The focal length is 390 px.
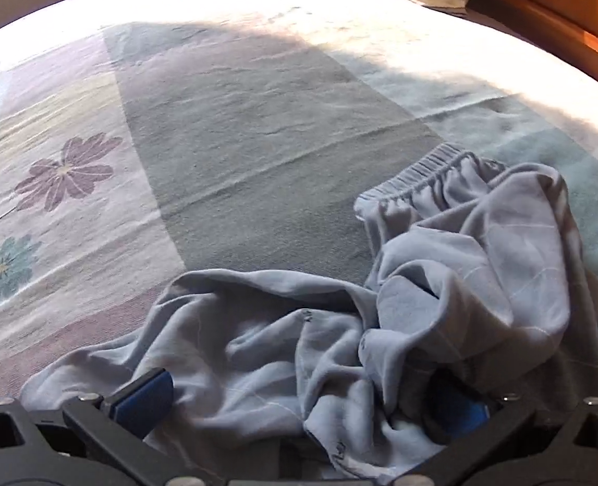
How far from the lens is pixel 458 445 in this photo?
70 millimetres

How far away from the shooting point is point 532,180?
0.193 metres

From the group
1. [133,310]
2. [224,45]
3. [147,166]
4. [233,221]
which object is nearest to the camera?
[133,310]

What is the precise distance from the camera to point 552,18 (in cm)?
53.8

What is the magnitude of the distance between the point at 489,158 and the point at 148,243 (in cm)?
28.8

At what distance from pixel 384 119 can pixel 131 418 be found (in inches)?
12.52

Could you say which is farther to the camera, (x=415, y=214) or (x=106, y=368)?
(x=415, y=214)

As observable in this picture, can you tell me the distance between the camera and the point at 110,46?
0.494 metres

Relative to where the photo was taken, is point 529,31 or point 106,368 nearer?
point 106,368

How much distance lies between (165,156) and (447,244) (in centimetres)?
23.6

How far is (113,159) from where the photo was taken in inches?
12.14

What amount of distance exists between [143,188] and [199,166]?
0.156 ft

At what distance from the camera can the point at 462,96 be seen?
1.274 feet

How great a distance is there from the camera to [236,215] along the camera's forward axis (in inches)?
10.29

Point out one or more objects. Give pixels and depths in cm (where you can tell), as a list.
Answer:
- elastic waistband (424, 173): 24.3 cm
- crumpled grey-blue garment (408, 294)
- bed sheet (226, 137): 32.0 cm

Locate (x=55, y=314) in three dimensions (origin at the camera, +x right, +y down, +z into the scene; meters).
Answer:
(-0.156, 0.042, 0.210)

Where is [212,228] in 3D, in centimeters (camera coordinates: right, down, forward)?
(-5.7, -1.0, 25.4)

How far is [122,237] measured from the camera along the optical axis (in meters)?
0.251
